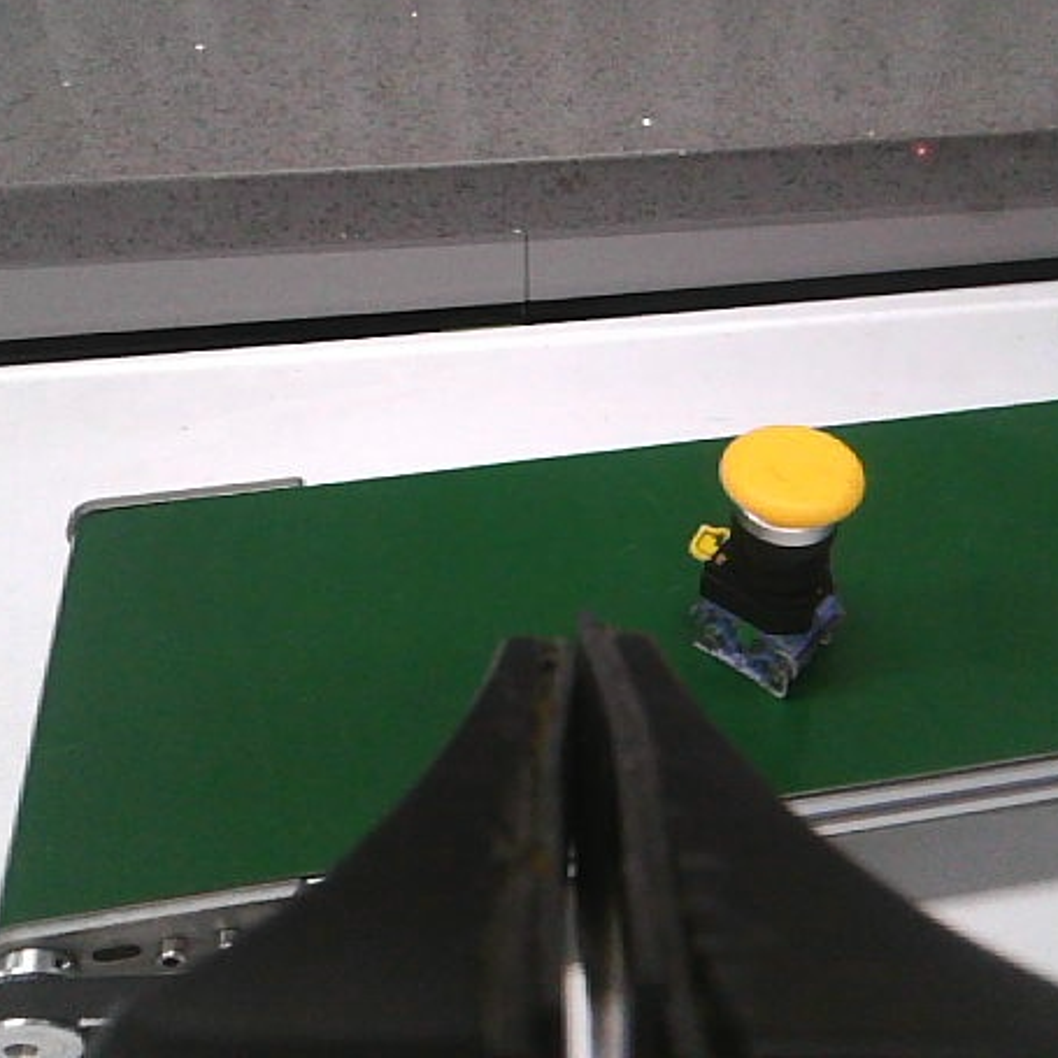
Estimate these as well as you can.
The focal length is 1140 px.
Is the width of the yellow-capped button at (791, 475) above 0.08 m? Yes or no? no
